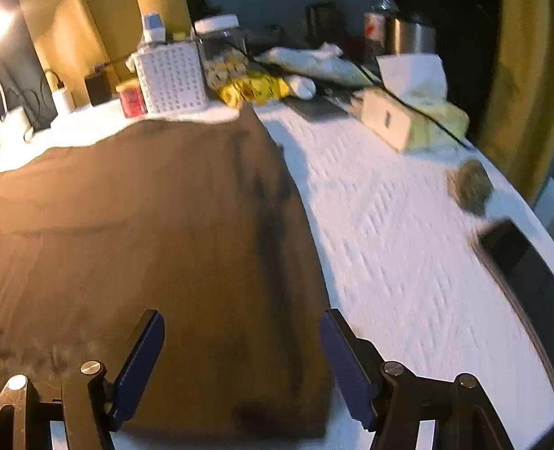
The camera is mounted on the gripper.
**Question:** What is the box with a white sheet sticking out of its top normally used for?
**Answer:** It normally holds tissues and dispenses them one at a time.

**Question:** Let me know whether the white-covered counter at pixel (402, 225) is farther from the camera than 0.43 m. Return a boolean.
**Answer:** false

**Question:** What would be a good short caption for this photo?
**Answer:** Brown cloth on a cluttered white table

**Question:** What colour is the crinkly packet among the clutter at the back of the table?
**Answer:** Yellow

